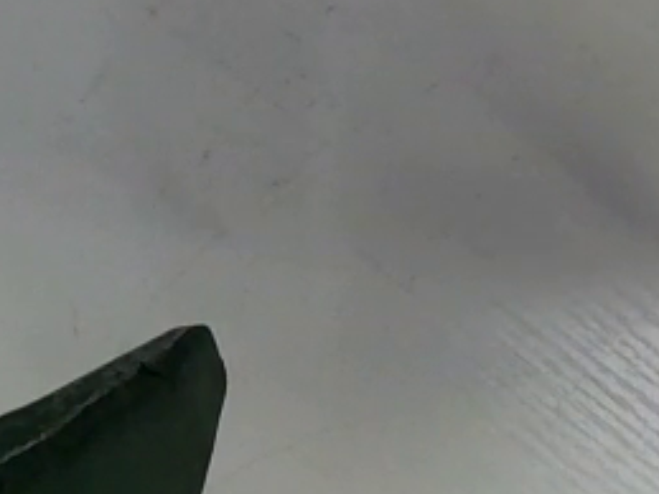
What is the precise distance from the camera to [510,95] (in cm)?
15.8

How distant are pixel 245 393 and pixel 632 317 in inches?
2.82

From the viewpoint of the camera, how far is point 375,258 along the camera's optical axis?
0.568 feet

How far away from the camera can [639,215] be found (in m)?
0.16

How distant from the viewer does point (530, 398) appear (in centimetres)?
17.5

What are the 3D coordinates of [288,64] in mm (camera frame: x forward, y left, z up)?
(165, 6, 29)

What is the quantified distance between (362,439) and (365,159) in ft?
0.17

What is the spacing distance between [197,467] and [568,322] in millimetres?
66

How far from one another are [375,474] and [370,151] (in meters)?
0.06

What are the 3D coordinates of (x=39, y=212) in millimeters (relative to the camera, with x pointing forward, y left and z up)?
(185, 49, 6)

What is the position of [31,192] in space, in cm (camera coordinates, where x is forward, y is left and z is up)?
(18.4, 5.0, 0.9)

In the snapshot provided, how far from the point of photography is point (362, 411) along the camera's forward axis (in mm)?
184

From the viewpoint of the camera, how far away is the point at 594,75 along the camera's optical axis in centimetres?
15.4

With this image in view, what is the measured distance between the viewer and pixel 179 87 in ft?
0.56

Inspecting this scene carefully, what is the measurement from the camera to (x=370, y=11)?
159 millimetres

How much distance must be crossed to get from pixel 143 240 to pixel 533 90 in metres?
0.07

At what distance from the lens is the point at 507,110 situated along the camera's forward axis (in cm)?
15.9

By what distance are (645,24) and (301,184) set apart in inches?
2.45
